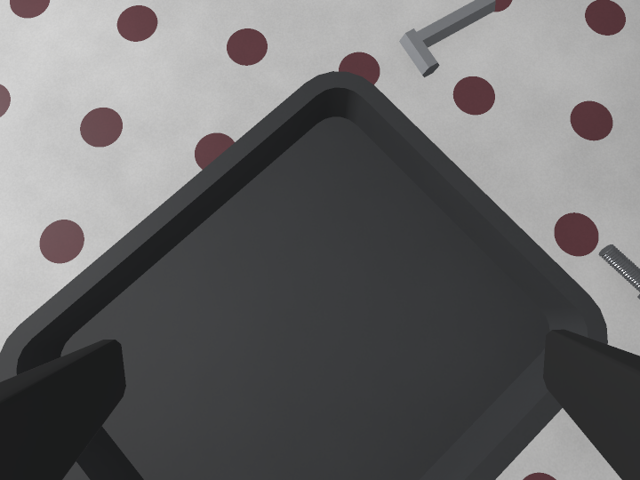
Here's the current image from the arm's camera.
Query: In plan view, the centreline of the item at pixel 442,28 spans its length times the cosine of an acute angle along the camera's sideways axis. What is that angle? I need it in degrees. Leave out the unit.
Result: 30
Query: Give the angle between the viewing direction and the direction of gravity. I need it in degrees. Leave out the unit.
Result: 10
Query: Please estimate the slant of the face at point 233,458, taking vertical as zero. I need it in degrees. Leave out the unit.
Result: 90
